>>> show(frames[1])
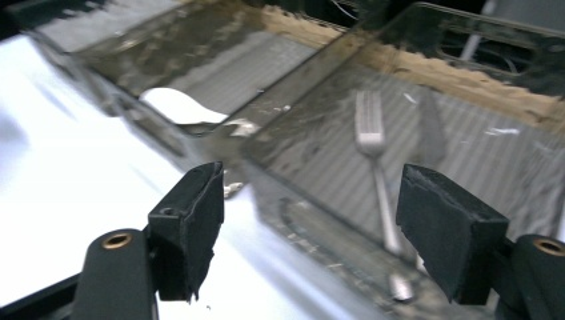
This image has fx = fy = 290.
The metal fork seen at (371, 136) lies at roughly 26.2 cm from the camera.
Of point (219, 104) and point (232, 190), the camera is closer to point (232, 190).
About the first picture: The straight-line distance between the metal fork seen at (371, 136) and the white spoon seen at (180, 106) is 19.0 cm.
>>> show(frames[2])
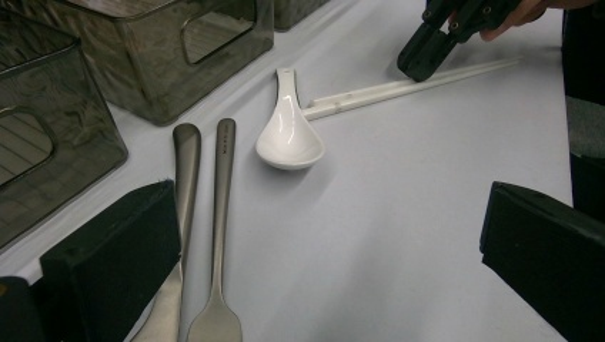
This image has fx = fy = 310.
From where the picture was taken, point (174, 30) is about 19.3 cm away.
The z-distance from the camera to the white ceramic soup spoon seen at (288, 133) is 22.2 cm.
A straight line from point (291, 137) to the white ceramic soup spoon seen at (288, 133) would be 0.5 cm long.
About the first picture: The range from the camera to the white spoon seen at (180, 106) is 29.5 cm.
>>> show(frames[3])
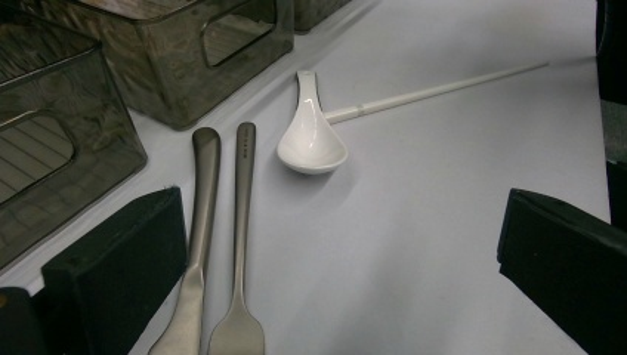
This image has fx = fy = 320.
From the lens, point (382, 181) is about 20.3 cm away.
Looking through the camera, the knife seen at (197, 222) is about 17.3 cm away.
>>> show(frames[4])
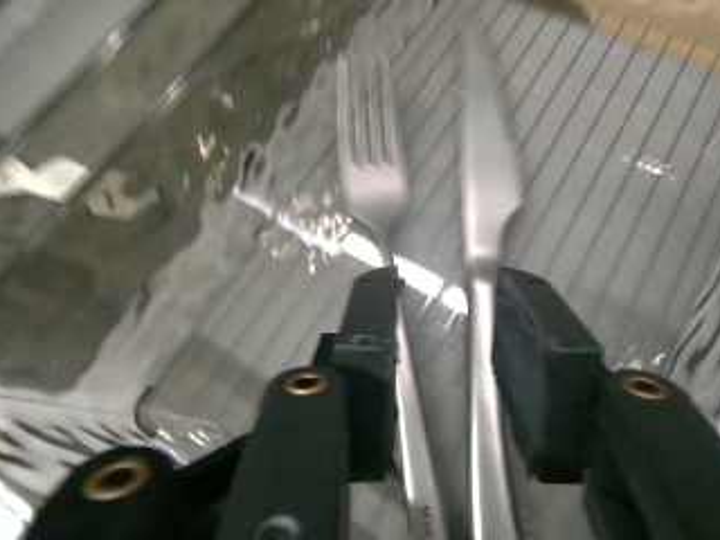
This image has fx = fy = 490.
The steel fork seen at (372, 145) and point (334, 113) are 2.6 cm apart.
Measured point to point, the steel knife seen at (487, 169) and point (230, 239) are 10.0 cm apart.
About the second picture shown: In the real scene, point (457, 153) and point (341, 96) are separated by 9.8 cm, point to point.
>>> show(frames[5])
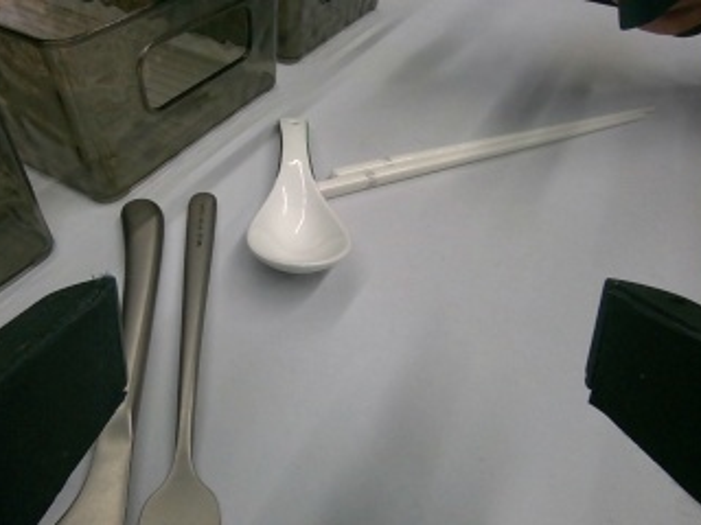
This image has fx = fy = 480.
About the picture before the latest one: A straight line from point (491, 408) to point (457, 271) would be 5.1 cm long.
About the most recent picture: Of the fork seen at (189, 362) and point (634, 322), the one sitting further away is the fork seen at (189, 362).
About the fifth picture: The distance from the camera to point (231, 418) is 15.8 cm.
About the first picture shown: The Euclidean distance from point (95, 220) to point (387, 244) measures 22.7 cm.
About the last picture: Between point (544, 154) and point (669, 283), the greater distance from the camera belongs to point (544, 154).
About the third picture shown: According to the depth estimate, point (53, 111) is 14.4 cm from the camera.
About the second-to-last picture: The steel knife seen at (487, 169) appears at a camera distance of 18.6 cm.
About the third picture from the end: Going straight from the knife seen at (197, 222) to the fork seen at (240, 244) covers 2.7 cm.
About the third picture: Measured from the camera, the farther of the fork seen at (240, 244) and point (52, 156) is point (52, 156).
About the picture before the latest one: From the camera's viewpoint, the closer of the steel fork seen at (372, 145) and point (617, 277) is point (617, 277).
